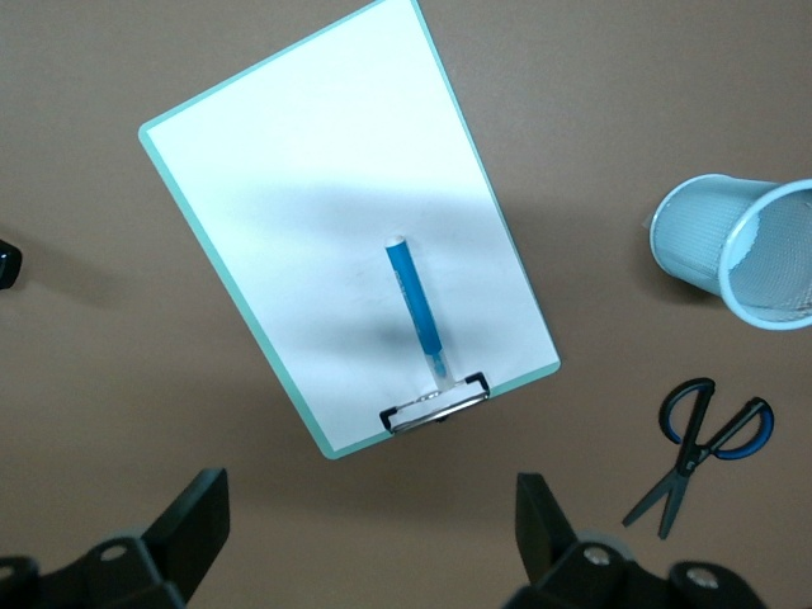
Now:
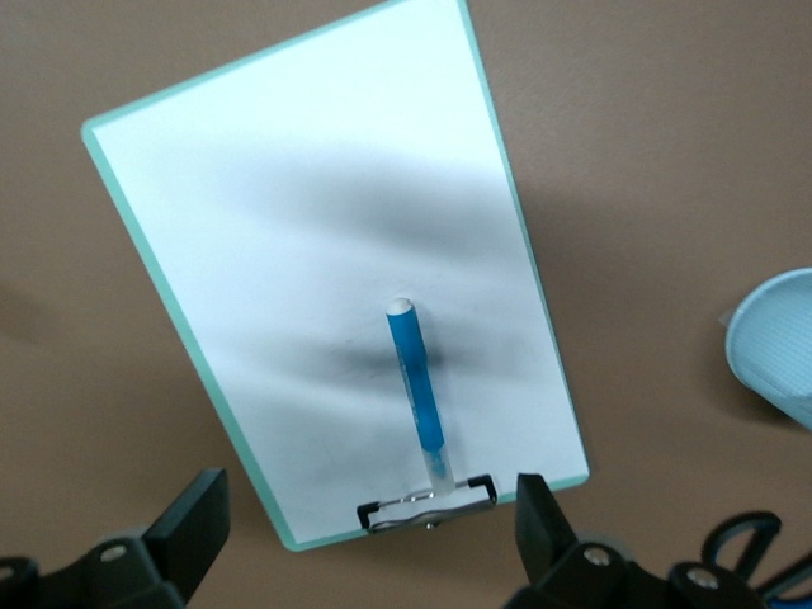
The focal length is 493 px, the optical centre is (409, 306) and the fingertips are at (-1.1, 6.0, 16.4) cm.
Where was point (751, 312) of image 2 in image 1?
[664, 214]
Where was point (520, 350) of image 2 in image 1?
[493, 266]
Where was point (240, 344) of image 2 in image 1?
[276, 288]
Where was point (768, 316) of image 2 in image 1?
[677, 216]
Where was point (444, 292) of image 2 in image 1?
[428, 226]
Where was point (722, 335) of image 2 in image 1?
[646, 236]
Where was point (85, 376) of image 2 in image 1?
[153, 332]
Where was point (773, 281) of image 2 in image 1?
[677, 188]
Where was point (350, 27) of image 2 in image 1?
[334, 32]
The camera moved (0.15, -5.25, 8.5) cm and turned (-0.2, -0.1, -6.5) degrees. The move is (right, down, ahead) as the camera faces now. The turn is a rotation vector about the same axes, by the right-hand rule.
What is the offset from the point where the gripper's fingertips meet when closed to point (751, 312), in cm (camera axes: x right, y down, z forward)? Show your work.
In image 1: (664, 214)
Lens distortion: small
With the camera's turn undone = (664, 214) rotated by (0.2, 0.1, 6.5) degrees = (674, 242)
Disparity in x = 674 - 751 = -77 px
Pixels from centre = 674 - 409 = 265 px
Depth = (focal length · move right - pixels from centre · move ahead) / disparity = (493 · 0.15 - 265 · 8.5) / (-77) = (73.95 - 2252.5) / (-77) = -2178.55 / (-77) = 28.3 cm
Right of the camera ≈ 19.9 cm
Down from the camera ≈ 0.4 cm
From the fingertips = (right, down, depth) - fingertips = (19.9, 0.4, 28.3) - (-1.1, 6.0, 16.4) = (21.0, -5.6, 11.9) cm
Between the fingers? no
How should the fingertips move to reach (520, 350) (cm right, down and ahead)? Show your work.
In image 1: (493, 266)
Lens distortion: small
With the camera's turn undone = (493, 266) rotated by (0.2, 0.1, 6.5) degrees = (498, 274)
Disparity in y = 274 - 350 = -76 px
Pixels from centre = 274 - 306 = -32 px
Depth = (focal length · move down - pixels from centre · move ahead) / disparity = (493 · (-5.25) - (-32) · 8.5) / (-76) = (-2588.25 - (-272)) / (-76) = -2316.25 / (-76) = 30.5 cm
Right of the camera = (x - centre x) · depth / focal length = (520 - 409) · 30.5 / 493 = 6.9 cm
Down from the camera = (y - centre y) · depth / focal length = (350 - 306) · 30.5 / 493 = 2.7 cm
From the fingertips = (right, down, depth) - fingertips = (6.9, 2.7, 30.5) - (-1.1, 6.0, 16.4) = (8.0, -3.3, 14.1) cm
Between the fingers? no
